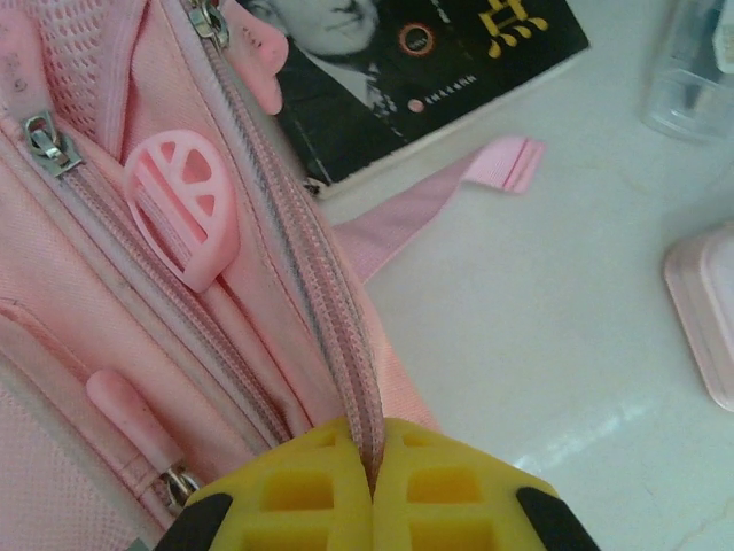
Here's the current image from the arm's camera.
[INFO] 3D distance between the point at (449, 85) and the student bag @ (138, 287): 6 inches
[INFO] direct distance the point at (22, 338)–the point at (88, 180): 2 inches
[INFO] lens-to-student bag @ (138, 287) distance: 6 inches
